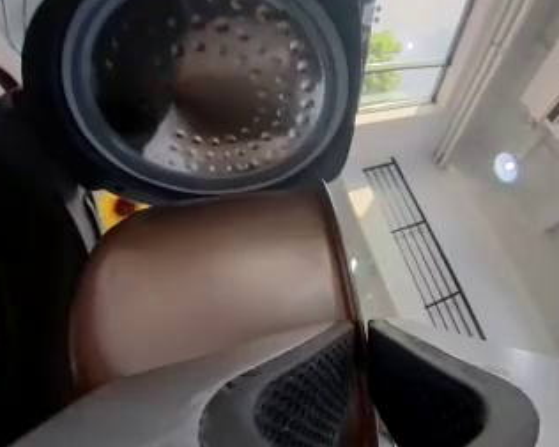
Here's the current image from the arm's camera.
Looking through the camera, the spot at pixel (x=552, y=20) is about 2.02 m away.
Seen from the camera, the spot at pixel (x=370, y=80) lies at a depth of 3.78 m.
The spot at pixel (x=443, y=267) lies at roughly 4.31 m from the camera.
Behind the spot at pixel (x=558, y=106), at a greater camera distance, sits the spot at pixel (x=457, y=163), by 3.10 m.
Checking the spot at pixel (x=499, y=27) against the spot at pixel (x=421, y=50), the one with less depth is the spot at pixel (x=499, y=27).
Measured point to point, the spot at pixel (x=370, y=80) and the spot at pixel (x=552, y=20) are 3.31 m apart.
